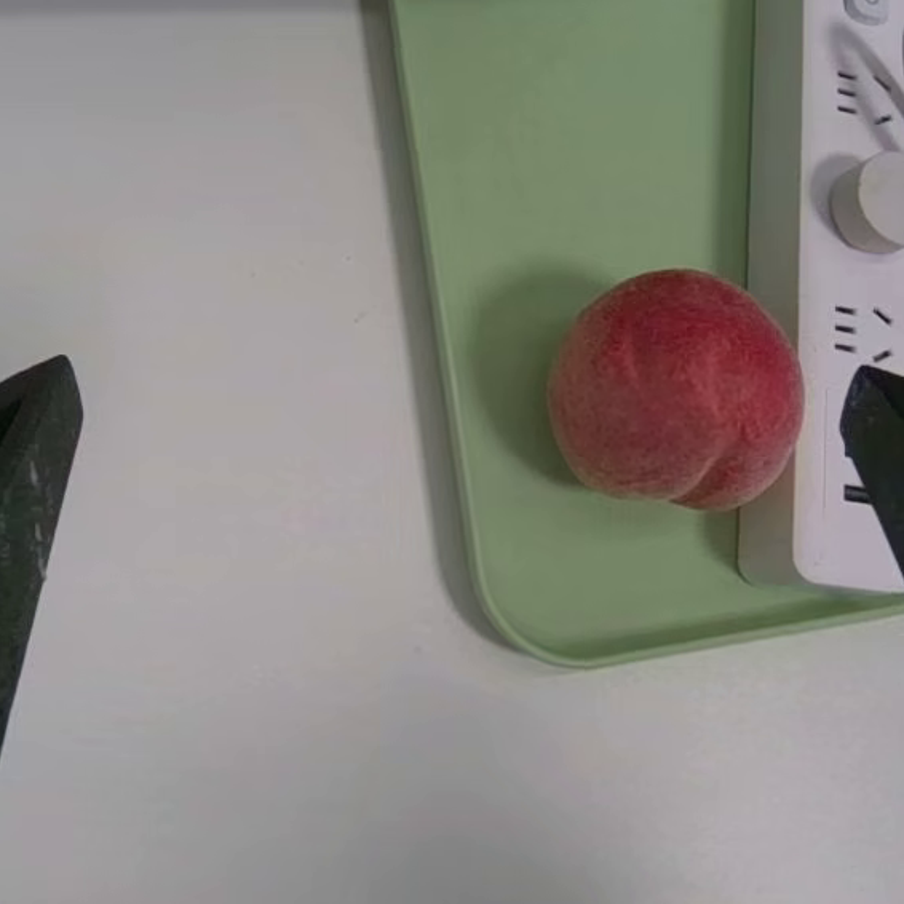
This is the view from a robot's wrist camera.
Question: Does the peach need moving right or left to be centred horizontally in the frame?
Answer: left

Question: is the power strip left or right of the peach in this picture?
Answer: right

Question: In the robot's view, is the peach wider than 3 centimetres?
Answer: Yes

